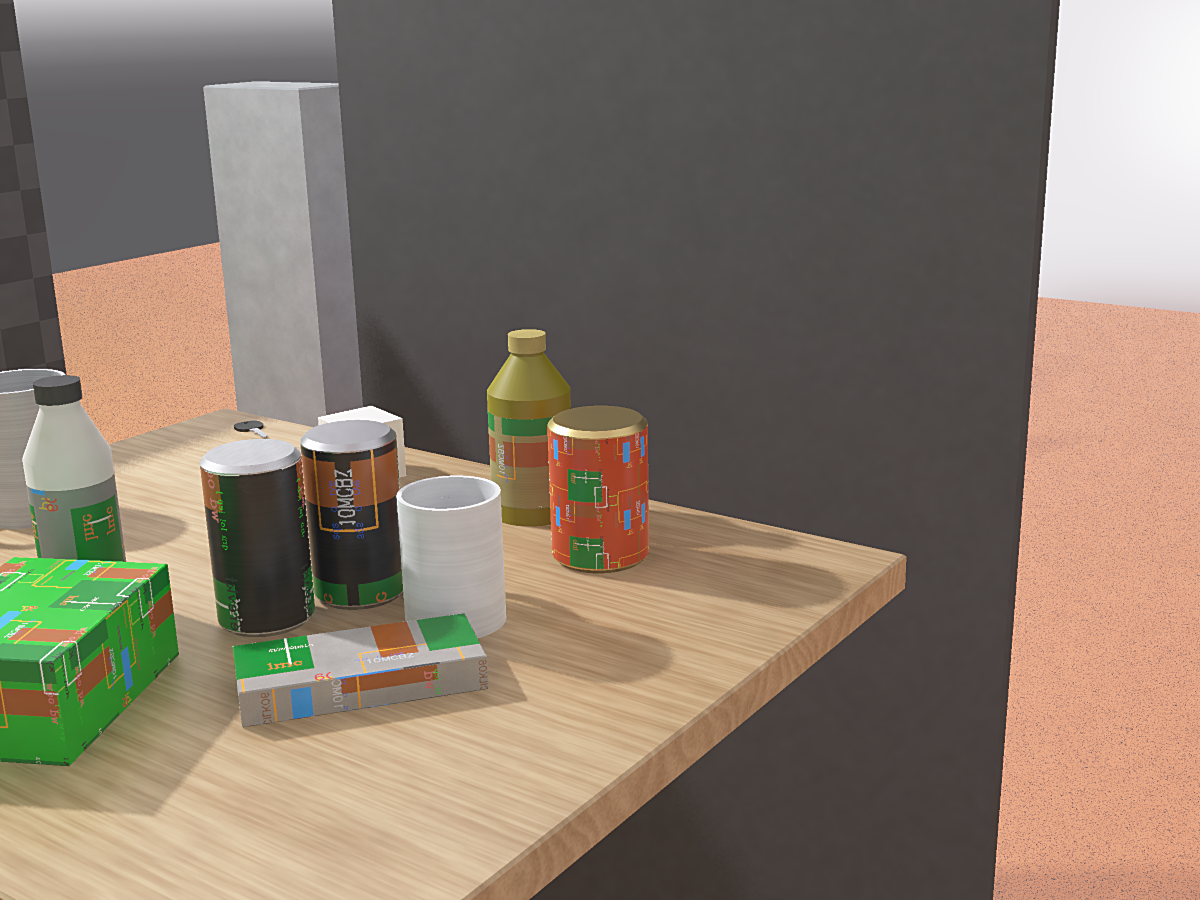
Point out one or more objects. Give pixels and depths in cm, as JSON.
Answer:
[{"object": "bottle", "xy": [524, 427], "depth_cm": 111.7}]

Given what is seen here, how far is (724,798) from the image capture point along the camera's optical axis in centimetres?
151.7

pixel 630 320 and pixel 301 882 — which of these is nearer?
pixel 301 882

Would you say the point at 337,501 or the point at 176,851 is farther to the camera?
the point at 337,501

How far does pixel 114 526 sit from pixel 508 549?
0.955 ft

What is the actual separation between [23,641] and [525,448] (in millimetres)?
430

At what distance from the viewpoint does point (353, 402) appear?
10.800ft

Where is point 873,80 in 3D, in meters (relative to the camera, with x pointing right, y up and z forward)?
(0.233, 0.315, 1.208)

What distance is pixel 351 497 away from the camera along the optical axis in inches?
38.02

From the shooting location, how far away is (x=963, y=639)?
1.300 metres

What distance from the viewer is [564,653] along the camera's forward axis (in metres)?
0.923

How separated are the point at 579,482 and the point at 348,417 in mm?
317

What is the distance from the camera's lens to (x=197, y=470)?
51.10 inches

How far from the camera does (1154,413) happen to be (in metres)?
3.809

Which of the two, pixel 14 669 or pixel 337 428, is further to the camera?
pixel 337 428

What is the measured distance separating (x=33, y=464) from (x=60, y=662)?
8.08 inches

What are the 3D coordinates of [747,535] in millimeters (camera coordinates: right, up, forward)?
(116, -67, 1114)

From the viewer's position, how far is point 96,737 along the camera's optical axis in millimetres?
828
